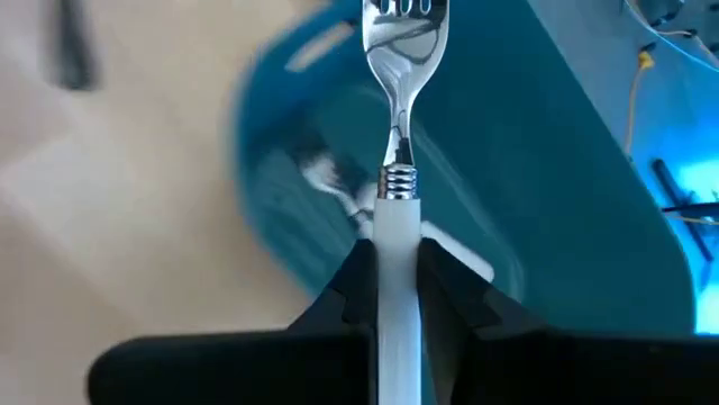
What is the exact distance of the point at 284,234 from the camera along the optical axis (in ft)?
0.790

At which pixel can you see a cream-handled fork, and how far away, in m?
(396, 146), 0.103 m

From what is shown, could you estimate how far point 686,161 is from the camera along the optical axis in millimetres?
2432

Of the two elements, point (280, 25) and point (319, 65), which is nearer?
point (319, 65)

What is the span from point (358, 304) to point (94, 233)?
19.0 cm

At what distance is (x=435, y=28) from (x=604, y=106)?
2.473 metres

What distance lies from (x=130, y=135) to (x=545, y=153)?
25.8 centimetres

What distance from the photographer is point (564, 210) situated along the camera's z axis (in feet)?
0.864

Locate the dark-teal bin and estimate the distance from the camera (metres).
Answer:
[528,169], 0.261 metres

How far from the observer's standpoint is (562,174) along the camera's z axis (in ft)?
0.809

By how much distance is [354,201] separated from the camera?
26.4 cm

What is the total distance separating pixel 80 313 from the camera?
188 mm

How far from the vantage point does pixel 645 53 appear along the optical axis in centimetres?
240.9

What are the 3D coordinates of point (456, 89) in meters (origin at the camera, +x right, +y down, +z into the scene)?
(0.068, -0.078, 0.254)

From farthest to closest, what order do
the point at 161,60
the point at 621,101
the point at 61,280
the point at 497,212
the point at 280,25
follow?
the point at 621,101
the point at 497,212
the point at 280,25
the point at 161,60
the point at 61,280

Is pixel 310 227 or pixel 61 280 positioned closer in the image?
pixel 61 280

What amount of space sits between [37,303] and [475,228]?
29.1 centimetres

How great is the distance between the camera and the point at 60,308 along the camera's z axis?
0.185m

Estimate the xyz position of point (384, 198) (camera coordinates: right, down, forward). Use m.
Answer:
(0.007, -0.001, 0.102)
